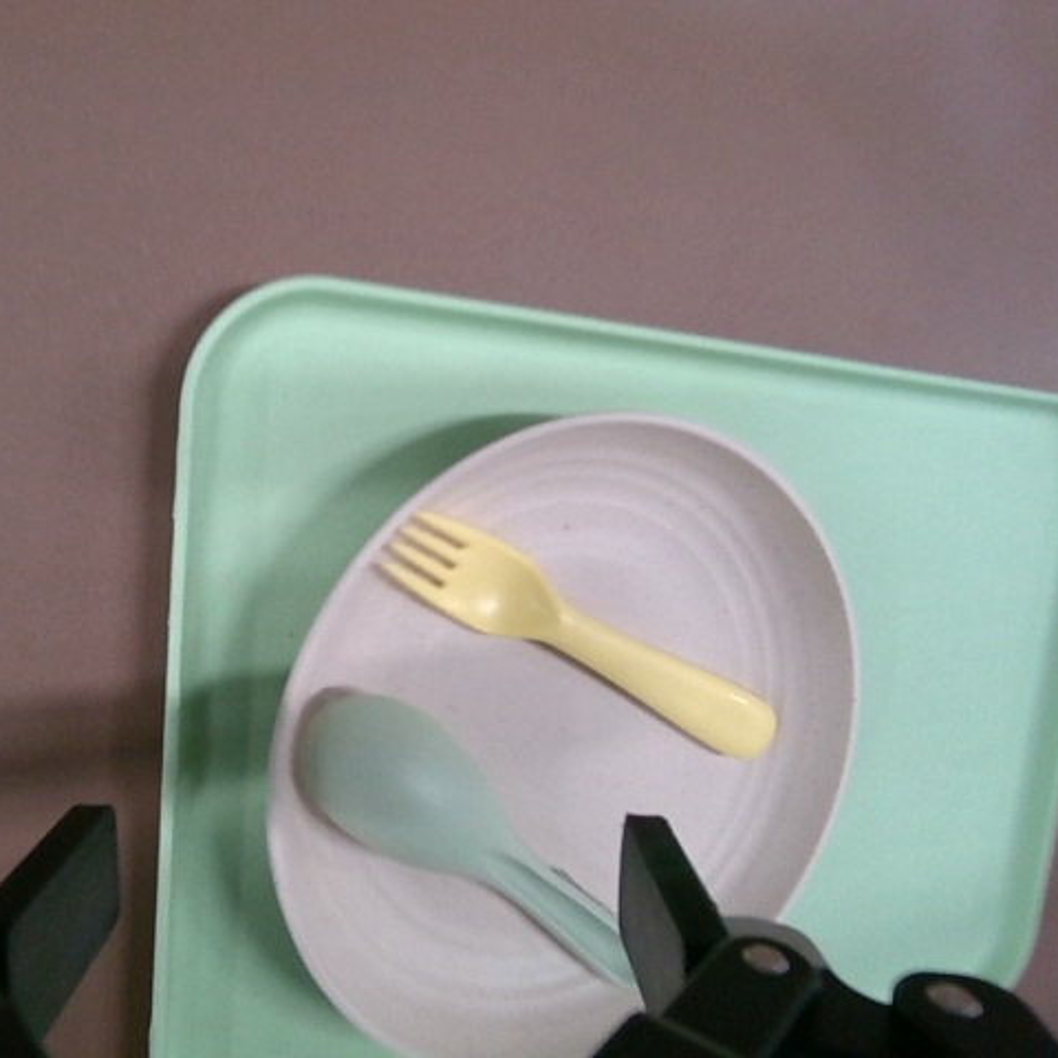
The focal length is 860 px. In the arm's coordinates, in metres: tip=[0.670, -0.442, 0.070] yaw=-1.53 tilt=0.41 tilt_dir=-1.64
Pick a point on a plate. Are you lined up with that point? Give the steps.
Plate: at (664, 530)
Spot straight below the gripper: (295, 758)
Error right in the picture ≈ 0.115 m
Error up in the picture ≈ 0.050 m
Picture right, in the arm's axes = (cos(yaw), sin(yaw)) = (cos(-1.53), sin(-1.53)) = (0.041, -0.999)
Picture up, in the arm's axes = (-sin(yaw), cos(yaw)) = (0.999, 0.041)
Move = error right × picture right + error up × picture up = 0.115 × (0.041, -0.999) + 0.050 × (0.999, 0.041) = (0.055, -0.113) m
Goal = tip + move = (0.670, -0.442) + (0.055, -0.113) = (0.725, -0.555) m
Length of the move = √(0.055² + (-0.113)²) = 0.126 m
Lined up (within 0.02 m)? 0.126 ≥ 0.02, so no
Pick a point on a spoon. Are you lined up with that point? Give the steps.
Spoon: at (384, 770)
Spot straight below the gripper: (295, 758)
Error right in the picture ≈ 0.024 m
Error up in the picture ≈ -0.007 m
Picture right, in the arm's axes = (cos(yaw), sin(yaw)) = (cos(-1.53), sin(-1.53)) = (0.041, -0.999)
Picture up, in the arm's axes = (-sin(yaw), cos(yaw)) = (0.999, 0.041)
Move = error right × picture right + error up × picture up = 0.024 × (0.041, -0.999) + (-0.007) × (0.999, 0.041) = (-0.006, -0.024) m
Goal = tip + move = (0.670, -0.442) + (-0.006, -0.024) = (0.664, -0.466) m
Length of the move = √((-0.006)² + (-0.024)²) = 0.025 m
Lined up (within 0.02 m)? 0.025 ≥ 0.02, so no
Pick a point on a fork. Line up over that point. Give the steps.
Fork: at (468, 574)
Spot straight below the gripper: (295, 758)
Error right in the picture ≈ 0.052 m
Error up in the picture ≈ 0.043 m
Picture right, in the arm's axes = (cos(yaw), sin(yaw)) = (cos(-1.53), sin(-1.53)) = (0.041, -0.999)
Picture up, in the arm's axes = (-sin(yaw), cos(yaw)) = (0.999, 0.041)
Move = error right × picture right + error up × picture up = 0.052 × (0.041, -0.999) + 0.043 × (0.999, 0.041) = (0.045, -0.050) m
Goal = tip + move = (0.670, -0.442) + (0.045, -0.050) = (0.715, -0.492) m
Length of the move = √(0.045² + (-0.050)²) = 0.067 m
Lined up already (within 0.02 m)? 0.067 ≥ 0.02, so no
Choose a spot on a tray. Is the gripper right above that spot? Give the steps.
Tray: at (962, 497)
Spot straight below the gripper: (295, 758)
Error right in the picture ≈ 0.258 m
Error up in the picture ≈ 0.053 m
Picture right, in the arm's axes = (cos(yaw), sin(yaw)) = (cos(-1.53), sin(-1.53)) = (0.041, -0.999)
Picture up, in the arm's axes = (-sin(yaw), cos(yaw)) = (0.999, 0.041)
Move = error right × picture right + error up × picture up = 0.258 × (0.041, -0.999) + 0.053 × (0.999, 0.041) = (0.064, -0.256) m
Goal = tip + move = (0.670, -0.442) + (0.064, -0.256) = (0.734, -0.698) m
Length of the move = √(0.064² + (-0.256)²) = 0.264 m
Lined up (within 0.02 m)? 0.264 ≥ 0.02, so no
